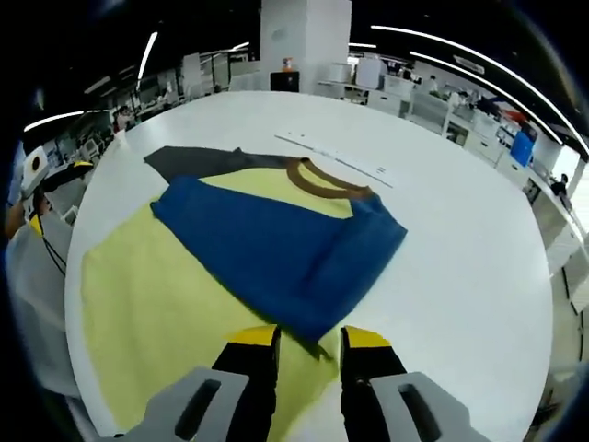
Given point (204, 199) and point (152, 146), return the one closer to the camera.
point (204, 199)
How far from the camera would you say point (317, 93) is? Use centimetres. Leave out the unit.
231.5
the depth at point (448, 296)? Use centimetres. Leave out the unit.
15.8
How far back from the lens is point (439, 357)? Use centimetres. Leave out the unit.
11.8
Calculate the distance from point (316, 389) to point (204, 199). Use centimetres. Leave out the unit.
25.2
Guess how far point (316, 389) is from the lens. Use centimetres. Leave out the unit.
11.0
